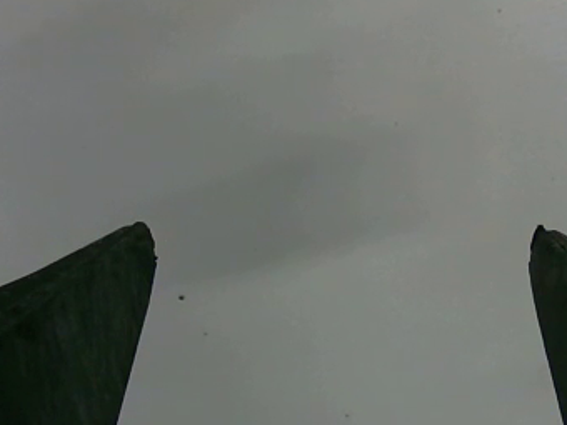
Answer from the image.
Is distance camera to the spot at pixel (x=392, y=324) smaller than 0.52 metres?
yes
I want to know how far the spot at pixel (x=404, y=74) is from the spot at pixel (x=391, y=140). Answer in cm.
Estimated: 3 centimetres.
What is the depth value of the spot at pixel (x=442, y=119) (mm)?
Roughly 267 millimetres from the viewpoint.
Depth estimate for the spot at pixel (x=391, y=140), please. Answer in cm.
It's about 28 centimetres away.
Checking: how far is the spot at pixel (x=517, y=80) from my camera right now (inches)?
Estimated at 10 inches.
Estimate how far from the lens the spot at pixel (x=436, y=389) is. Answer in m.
I'd estimate 0.33 metres.
